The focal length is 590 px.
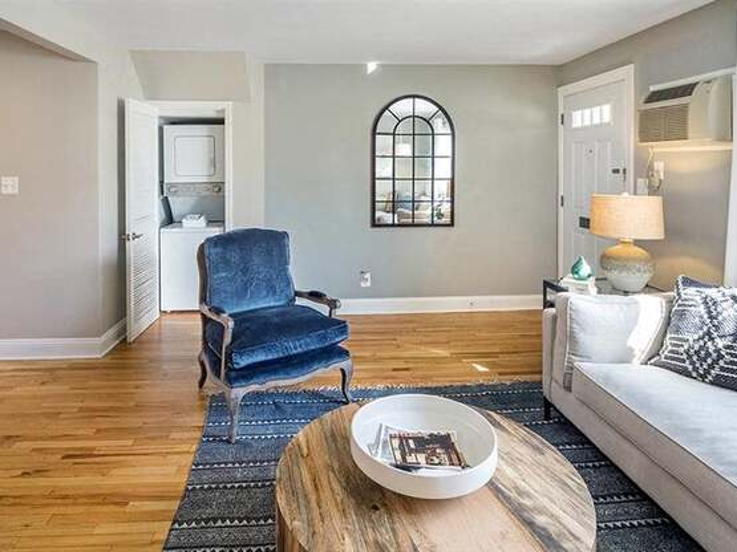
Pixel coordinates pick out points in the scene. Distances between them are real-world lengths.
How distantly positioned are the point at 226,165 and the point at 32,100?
66.9 inches

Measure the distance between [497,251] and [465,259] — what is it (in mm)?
326

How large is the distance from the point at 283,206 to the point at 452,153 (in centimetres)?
169

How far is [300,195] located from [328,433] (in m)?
3.78

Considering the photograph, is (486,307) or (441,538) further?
(486,307)

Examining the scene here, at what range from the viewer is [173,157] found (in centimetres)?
585

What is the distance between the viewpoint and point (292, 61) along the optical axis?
17.3ft

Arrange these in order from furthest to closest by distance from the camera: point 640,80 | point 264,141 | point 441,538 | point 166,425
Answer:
point 264,141
point 640,80
point 166,425
point 441,538

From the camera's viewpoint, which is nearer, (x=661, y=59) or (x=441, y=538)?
(x=441, y=538)

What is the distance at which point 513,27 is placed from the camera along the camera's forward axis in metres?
4.20

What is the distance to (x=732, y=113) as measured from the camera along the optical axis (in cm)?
329

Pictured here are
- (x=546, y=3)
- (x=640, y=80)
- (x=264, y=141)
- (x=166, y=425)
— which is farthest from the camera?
(x=264, y=141)

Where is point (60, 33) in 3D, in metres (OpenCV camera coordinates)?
(-1.87, -1.47, 3.51)

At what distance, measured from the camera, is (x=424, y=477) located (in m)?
1.55

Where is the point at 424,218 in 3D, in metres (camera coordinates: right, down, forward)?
(0.54, -0.56, 5.73)

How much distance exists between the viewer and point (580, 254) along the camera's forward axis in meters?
5.36

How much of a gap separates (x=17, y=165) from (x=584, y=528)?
4182mm

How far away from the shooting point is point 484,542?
55.4 inches

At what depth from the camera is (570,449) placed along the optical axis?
2.82 m

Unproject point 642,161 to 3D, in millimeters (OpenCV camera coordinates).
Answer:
(1955, -822, 4283)

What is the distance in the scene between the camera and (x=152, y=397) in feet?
11.3

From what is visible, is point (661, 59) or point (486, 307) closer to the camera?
point (661, 59)

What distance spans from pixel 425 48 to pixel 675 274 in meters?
2.58
